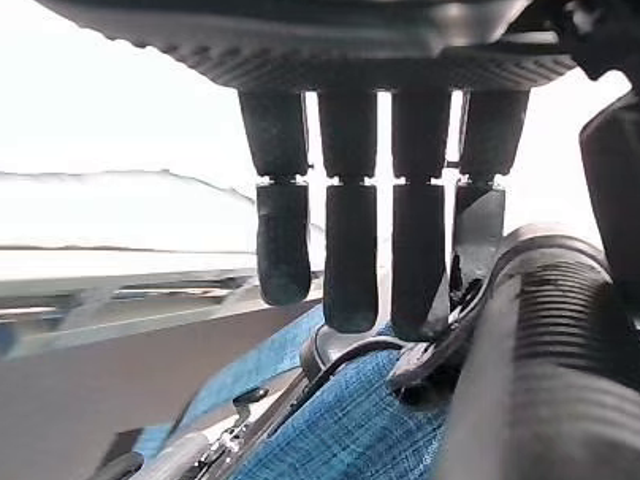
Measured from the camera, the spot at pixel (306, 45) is 6.5 centimetres away.
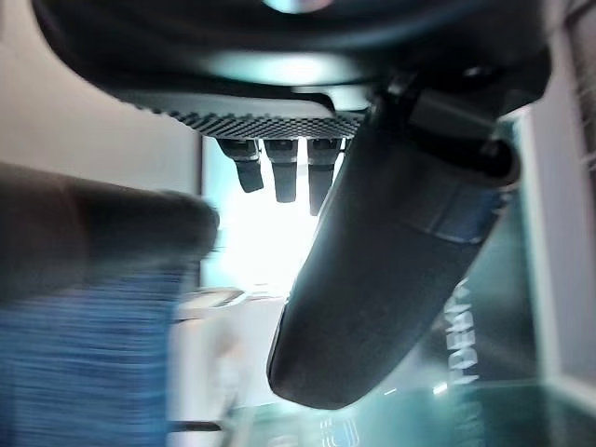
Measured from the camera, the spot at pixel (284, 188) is 14.9 centimetres away.
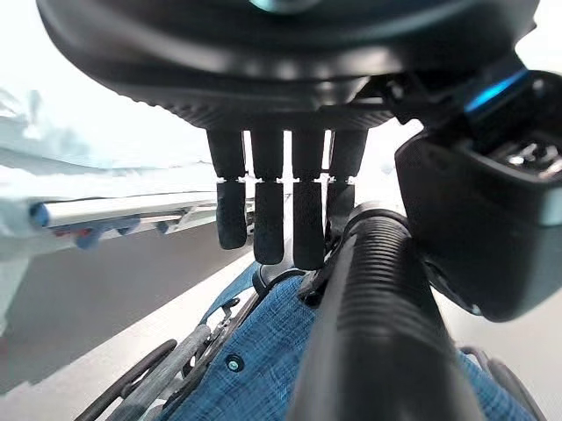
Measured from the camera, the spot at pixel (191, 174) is 44.6 centimetres away.
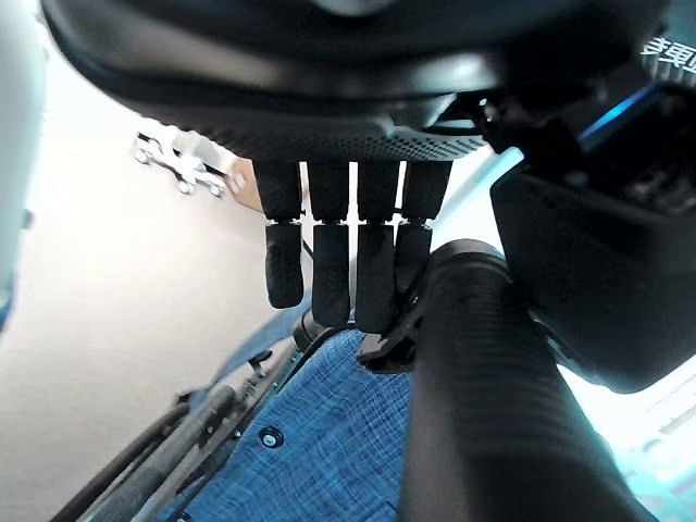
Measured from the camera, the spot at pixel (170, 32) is 4.5 centimetres away.
